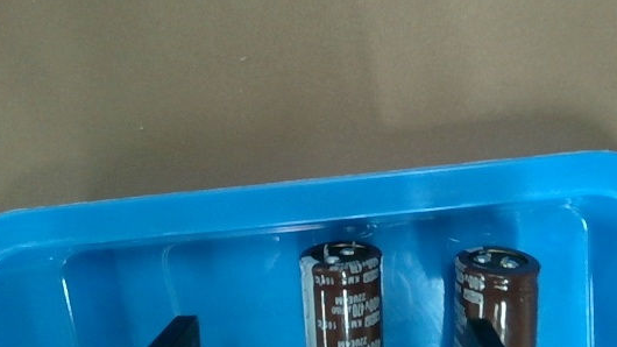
> Is the tray seen at (86, 280) closer to the image's left edge than to its right edge?
yes
> Is it true that the part of the tray seen at (86, 280) is anywhere but the right half of the image?
yes
